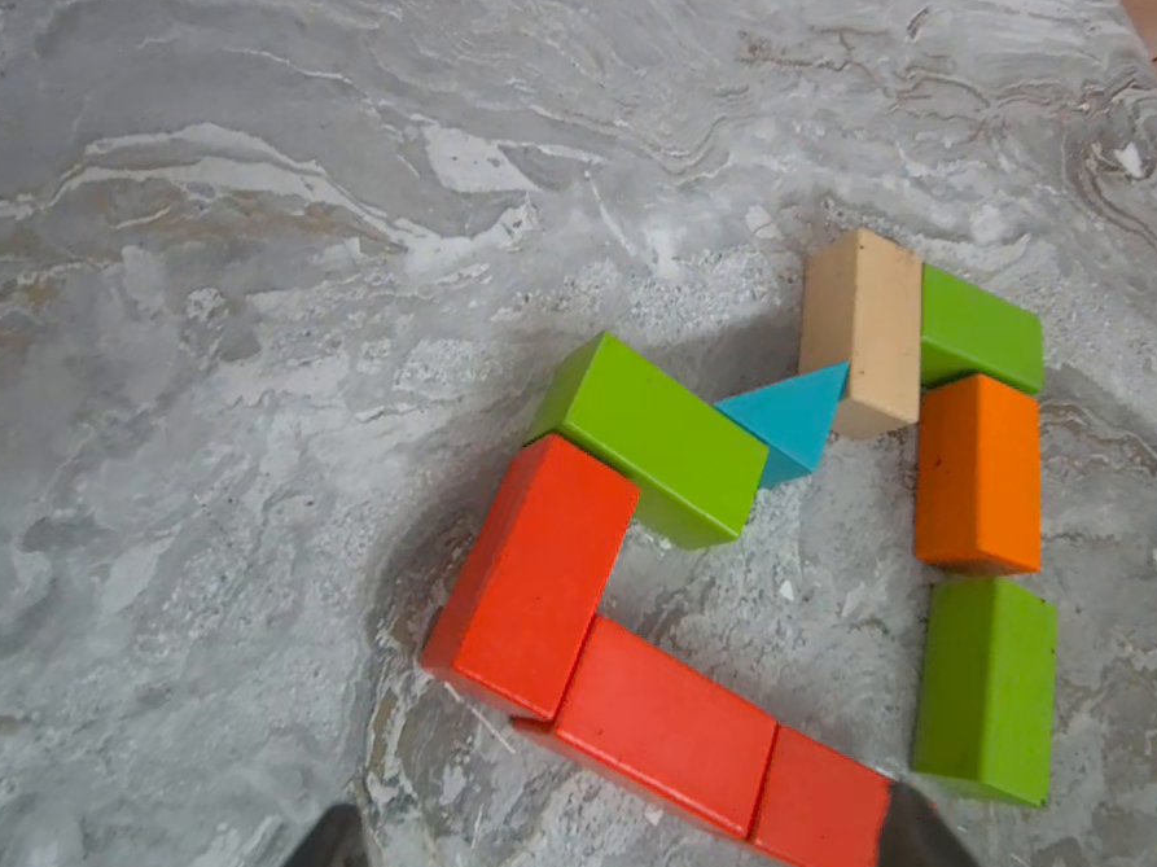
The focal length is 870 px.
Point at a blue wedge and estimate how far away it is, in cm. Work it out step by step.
Location: (789, 415)
Opposite edges: (781, 383), (810, 472)
Span in the image = √((810 − 781)² + (472 − 383)²) = 94 px
Physical span ≈ 2.7 cm
Depth = focal length × physical span / span in the image = 870 × 2.7 / 94 = 25.0 cm
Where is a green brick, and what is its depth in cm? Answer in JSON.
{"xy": [653, 433], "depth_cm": 23.7}
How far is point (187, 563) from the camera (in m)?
0.203
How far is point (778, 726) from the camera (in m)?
0.234
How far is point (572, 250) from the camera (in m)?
0.275
